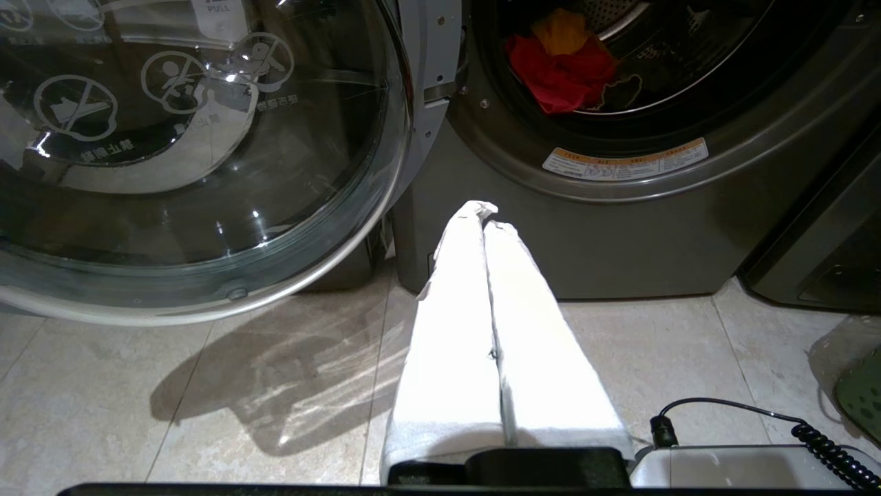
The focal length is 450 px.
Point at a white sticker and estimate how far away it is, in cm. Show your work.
Location: (576, 166)
Endpoints: (543, 167), (708, 156)
Apparent size = √((708 - 543)² + (167 - 156)²) = 165 px
True size ≈ 23.6 cm
Depth = focal length · true size / apparent size = 450 · 23.6 / 165 = 64.4 cm
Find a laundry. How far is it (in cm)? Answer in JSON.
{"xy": [564, 78], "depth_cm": 72.5}
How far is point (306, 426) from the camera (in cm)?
73.7
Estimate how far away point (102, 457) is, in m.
0.71
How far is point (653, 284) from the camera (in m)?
0.85
